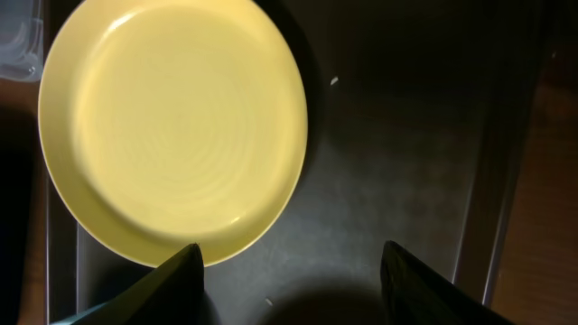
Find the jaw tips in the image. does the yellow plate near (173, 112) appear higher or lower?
Higher.
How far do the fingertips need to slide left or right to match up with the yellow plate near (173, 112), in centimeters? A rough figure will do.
8 centimeters left.
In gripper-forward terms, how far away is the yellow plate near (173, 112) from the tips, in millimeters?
122 millimeters.
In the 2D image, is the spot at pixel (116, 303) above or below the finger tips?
Below.
